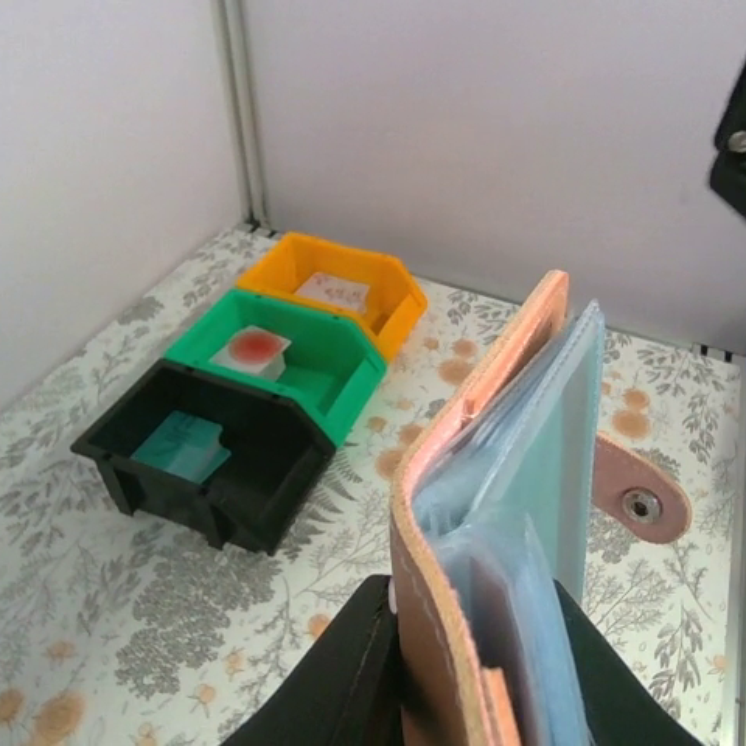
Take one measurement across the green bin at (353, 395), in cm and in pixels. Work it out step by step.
Actual size: about 18.6 cm
Edges: (206, 312), (369, 397)
Size in pixels = sqrt((369 - 206)^2 + (397 - 312)^2) = 184 px
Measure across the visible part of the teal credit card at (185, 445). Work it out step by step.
Actual size: about 7.4 cm
Edges: (150, 432), (224, 461)
Size in pixels = sqrt((224 - 150)^2 + (461 - 432)^2) = 79 px
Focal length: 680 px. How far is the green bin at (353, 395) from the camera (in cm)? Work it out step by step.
Distance from the camera = focal length * actual size / size in pixels = 680 * 18.6 / 184 = 68.7 cm
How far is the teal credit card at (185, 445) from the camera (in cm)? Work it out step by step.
Distance from the camera = focal length * actual size / size in pixels = 680 * 7.4 / 79 = 63.7 cm
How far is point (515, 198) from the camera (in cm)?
84.2
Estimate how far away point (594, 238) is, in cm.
84.1
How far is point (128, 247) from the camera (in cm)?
76.8
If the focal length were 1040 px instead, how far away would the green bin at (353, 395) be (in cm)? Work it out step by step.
Distance from the camera = focal length * actual size / size in pixels = 1040 * 18.6 / 184 = 105.1 cm
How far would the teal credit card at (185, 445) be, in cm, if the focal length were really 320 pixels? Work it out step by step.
Distance from the camera = focal length * actual size / size in pixels = 320 * 7.4 / 79 = 30.0 cm
